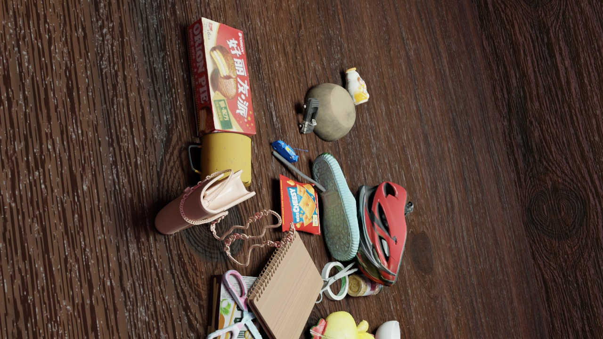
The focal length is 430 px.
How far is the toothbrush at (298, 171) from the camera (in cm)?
104.3
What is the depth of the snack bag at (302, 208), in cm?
102.2
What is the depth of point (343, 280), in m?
1.076
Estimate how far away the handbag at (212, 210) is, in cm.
73.7
